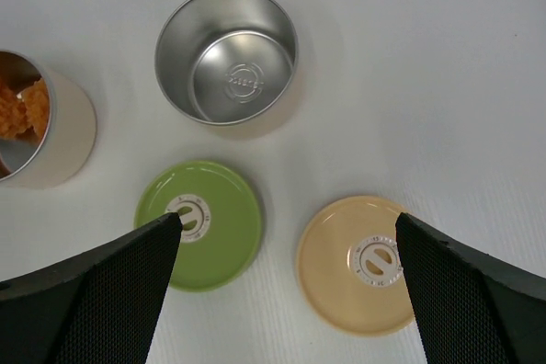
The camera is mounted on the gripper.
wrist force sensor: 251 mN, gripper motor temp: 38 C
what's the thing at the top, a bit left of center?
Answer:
an empty round metal container
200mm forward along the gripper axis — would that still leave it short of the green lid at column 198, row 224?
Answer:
Nope
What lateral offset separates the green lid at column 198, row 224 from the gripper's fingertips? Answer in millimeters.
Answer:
80mm left
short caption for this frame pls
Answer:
Gripper above metal containers and round lids
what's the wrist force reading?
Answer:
251 mN
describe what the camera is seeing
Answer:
Two dark gripper fingers reach in over a white surface with a green lid, a tan lid, an empty metal container and a cream container holding something orange.
